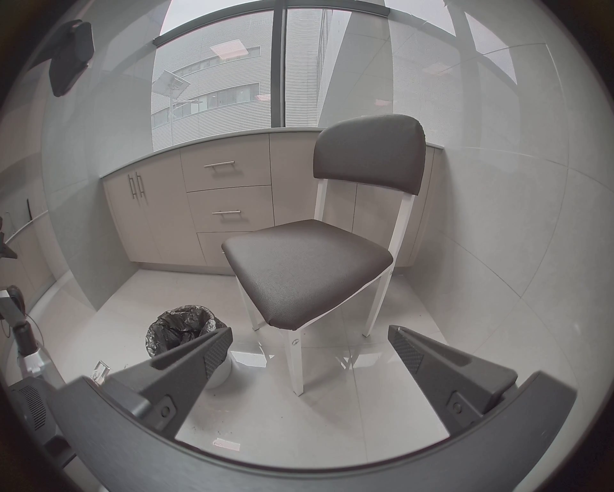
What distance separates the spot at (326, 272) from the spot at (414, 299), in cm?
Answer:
80.1 cm.
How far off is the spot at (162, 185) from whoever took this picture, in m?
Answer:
0.668 m.
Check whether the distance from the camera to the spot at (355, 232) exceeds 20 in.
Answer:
Yes.
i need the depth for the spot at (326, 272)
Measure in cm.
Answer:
32.7 cm.
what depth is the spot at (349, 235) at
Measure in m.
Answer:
0.512 m.
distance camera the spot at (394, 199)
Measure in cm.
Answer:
71.1 cm.
